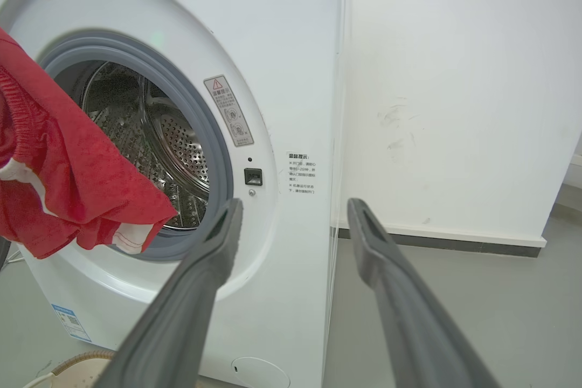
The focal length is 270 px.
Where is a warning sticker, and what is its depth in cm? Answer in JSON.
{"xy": [216, 84], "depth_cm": 29.6}
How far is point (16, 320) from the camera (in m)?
0.700
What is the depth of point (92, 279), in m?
0.483
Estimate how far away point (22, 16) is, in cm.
31.8
